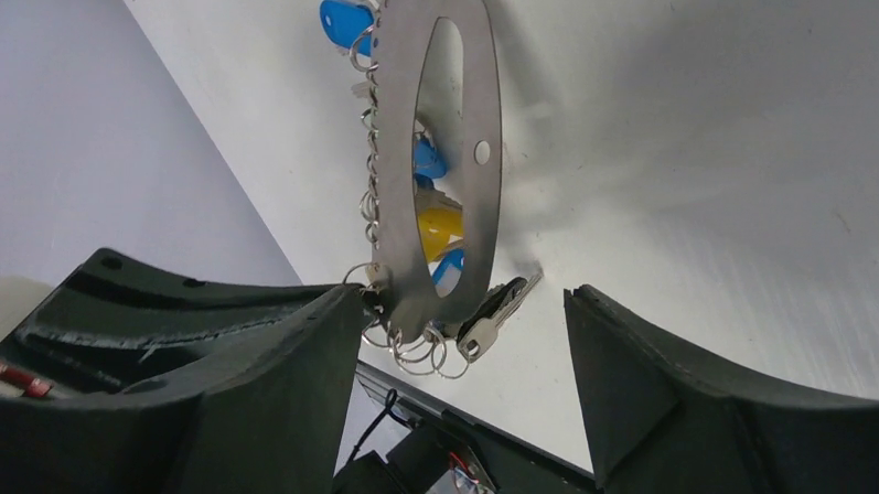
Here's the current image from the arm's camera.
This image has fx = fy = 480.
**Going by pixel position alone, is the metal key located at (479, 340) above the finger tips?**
no

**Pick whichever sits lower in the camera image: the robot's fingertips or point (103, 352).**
point (103, 352)

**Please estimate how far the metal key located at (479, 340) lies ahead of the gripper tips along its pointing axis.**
8 mm

